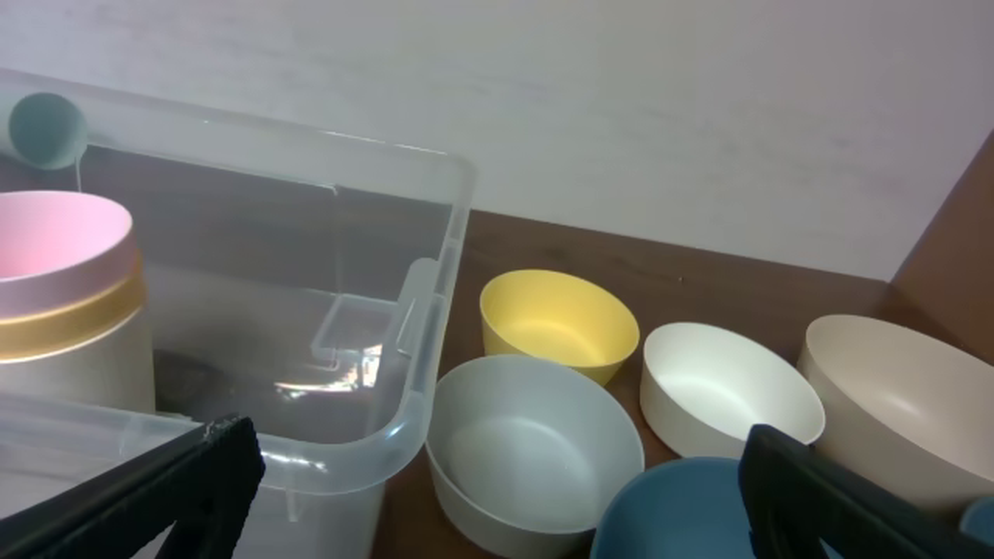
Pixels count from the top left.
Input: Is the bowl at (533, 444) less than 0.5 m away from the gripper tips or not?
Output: Yes.
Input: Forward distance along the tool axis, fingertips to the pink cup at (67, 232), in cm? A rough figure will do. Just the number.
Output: 13
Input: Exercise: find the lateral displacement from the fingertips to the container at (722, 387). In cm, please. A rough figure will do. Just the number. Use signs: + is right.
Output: +17
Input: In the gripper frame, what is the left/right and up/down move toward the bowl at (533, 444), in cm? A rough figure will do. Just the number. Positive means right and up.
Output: +2, -15
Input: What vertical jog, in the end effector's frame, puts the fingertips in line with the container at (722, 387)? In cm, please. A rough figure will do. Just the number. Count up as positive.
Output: -16
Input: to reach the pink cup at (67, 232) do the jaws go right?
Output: No.
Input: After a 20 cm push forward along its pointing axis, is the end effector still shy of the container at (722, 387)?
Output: Yes.
